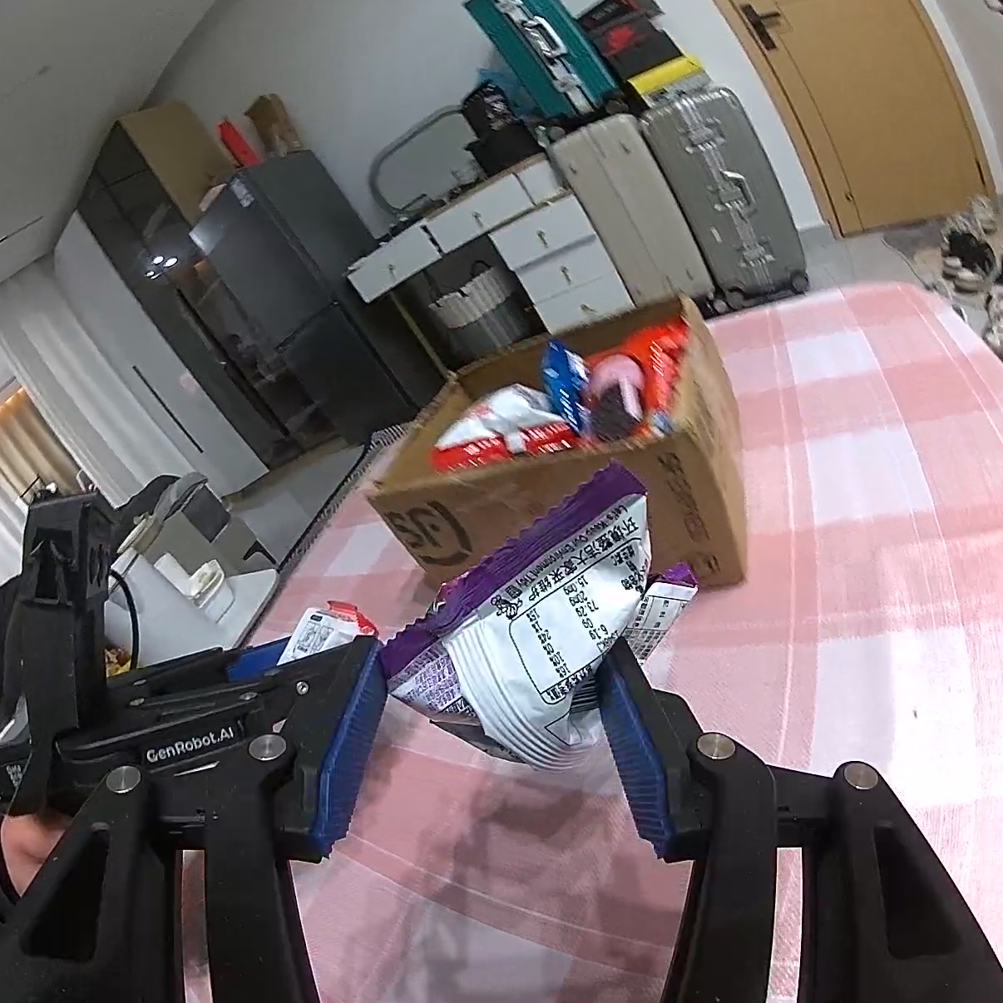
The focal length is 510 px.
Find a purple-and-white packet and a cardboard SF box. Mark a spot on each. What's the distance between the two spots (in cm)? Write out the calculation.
Purple-and-white packet: at (514, 638), depth ≈ 11.1 cm
Cardboard SF box: at (454, 517), depth ≈ 30.8 cm
Difference in the image plane ≈ 3.9 cm
Depth difference = 30.8 - 11.1 = 19.7 cm
Total distance = √(difference in the image plane² + depth difference²) = √(3.9² + 19.7²) = 20.1 cm
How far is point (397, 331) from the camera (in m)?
2.583
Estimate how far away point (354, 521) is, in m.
0.638
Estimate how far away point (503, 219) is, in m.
1.896
